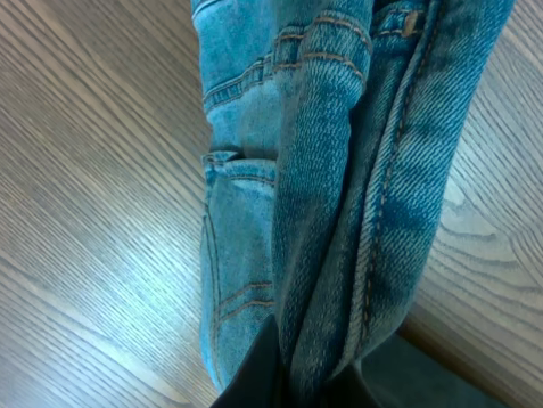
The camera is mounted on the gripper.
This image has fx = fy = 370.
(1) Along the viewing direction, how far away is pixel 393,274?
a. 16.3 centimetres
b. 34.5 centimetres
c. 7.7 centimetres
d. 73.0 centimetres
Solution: c.
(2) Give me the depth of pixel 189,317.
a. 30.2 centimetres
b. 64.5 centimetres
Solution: a.
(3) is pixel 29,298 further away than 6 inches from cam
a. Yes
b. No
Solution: a.
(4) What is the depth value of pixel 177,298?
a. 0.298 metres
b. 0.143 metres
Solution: a.
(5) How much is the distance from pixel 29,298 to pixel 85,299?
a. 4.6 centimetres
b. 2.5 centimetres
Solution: a.
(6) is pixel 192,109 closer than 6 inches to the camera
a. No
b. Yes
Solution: a.
